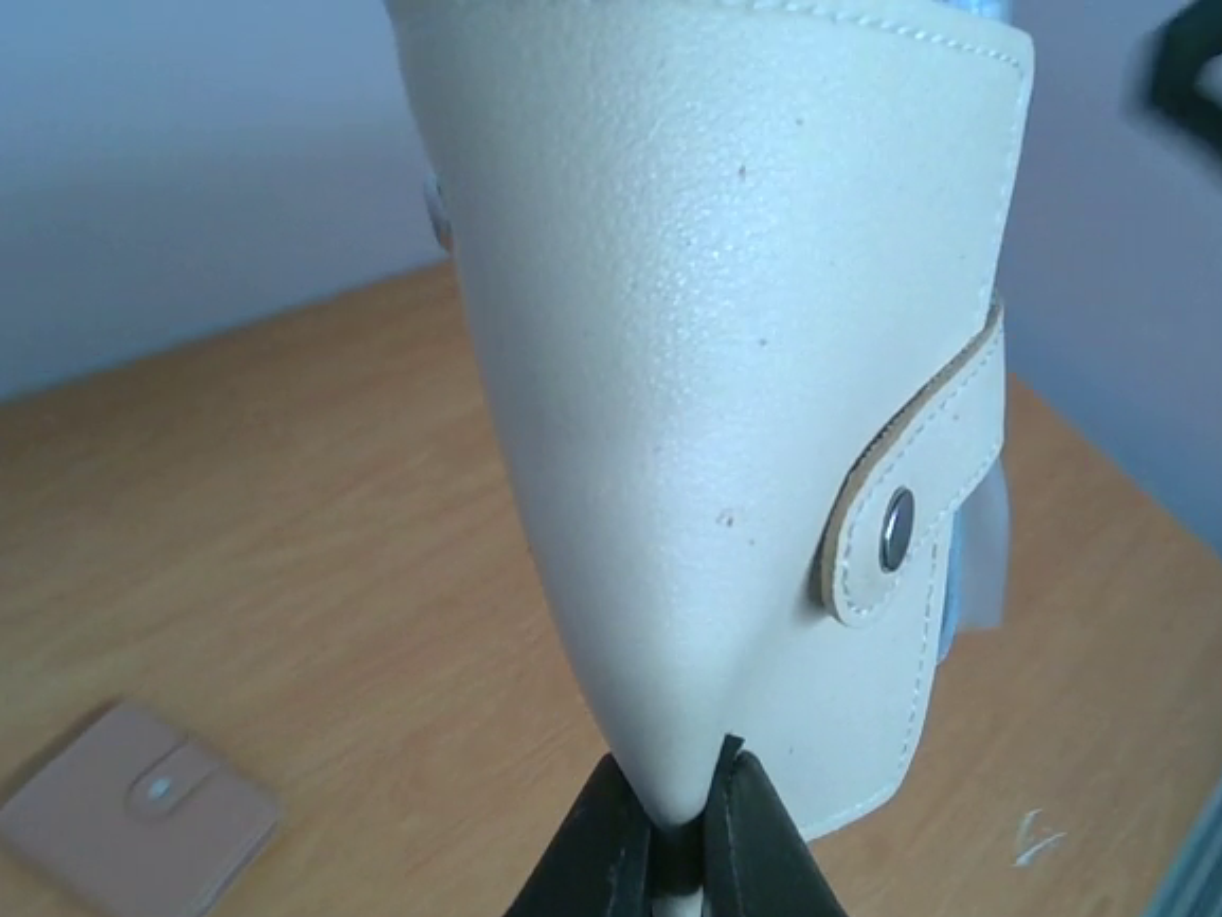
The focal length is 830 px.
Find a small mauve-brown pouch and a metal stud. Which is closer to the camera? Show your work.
Small mauve-brown pouch: at (138, 816), depth ≈ 39.9 cm
Metal stud: at (896, 534), depth ≈ 9.0 cm
Comparison: 9.0 < 39.9
Closer to the camera: metal stud
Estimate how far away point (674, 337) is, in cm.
6.6
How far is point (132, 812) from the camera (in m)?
0.40
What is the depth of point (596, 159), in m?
0.06
